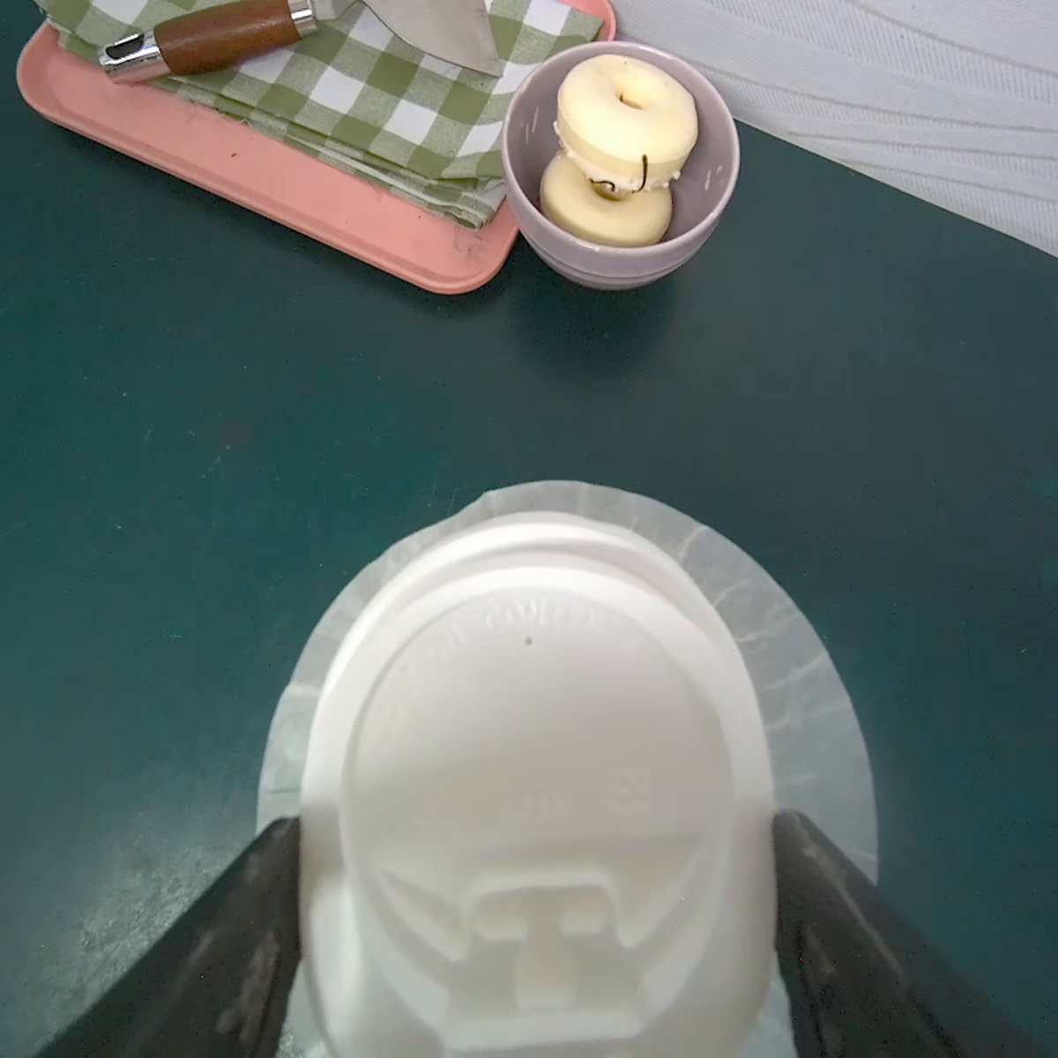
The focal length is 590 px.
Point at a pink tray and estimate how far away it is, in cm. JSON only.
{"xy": [303, 197], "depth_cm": 35.7}
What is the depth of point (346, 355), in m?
0.337
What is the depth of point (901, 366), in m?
0.348
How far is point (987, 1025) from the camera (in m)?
0.059
